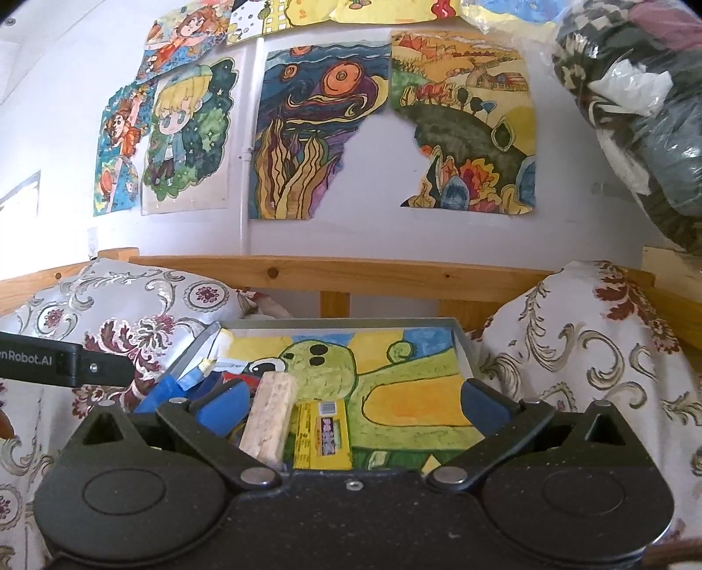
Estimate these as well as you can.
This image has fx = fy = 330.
### what is distance between the box at (460, 337) and the rice bar at (270, 416)
approx 24.3 centimetres

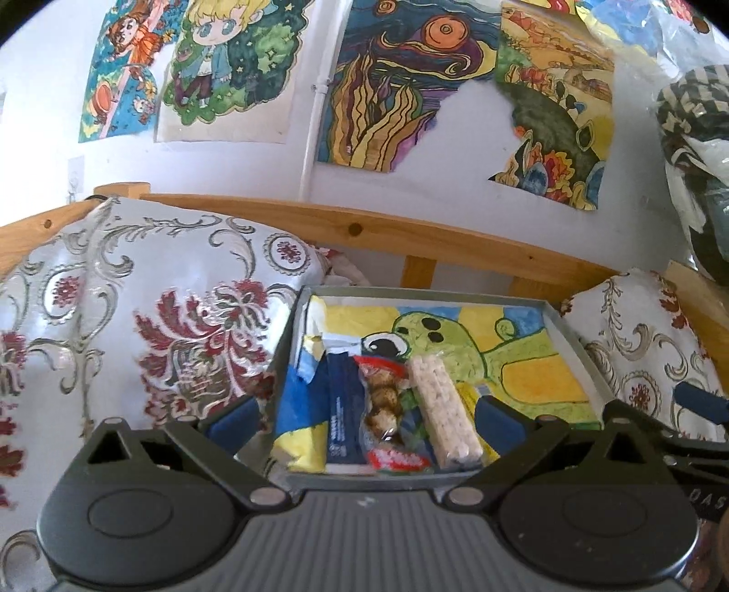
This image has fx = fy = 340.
### what is distance between the wooden rail at (409, 237) and the white puffed-rice bar at (444, 409)
approx 28.1 centimetres

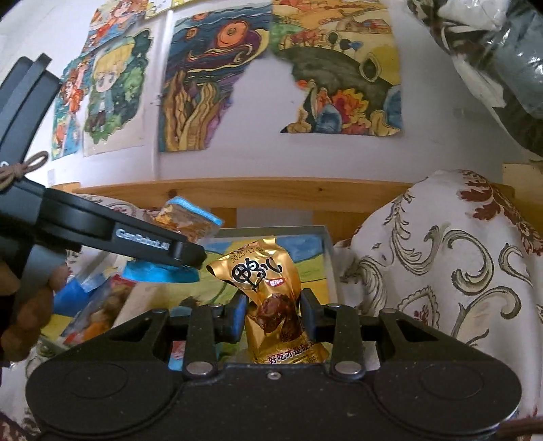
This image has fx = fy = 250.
### what is distance between the gold packet at (271, 305) and the surface at (284, 77)
approx 46.1 centimetres

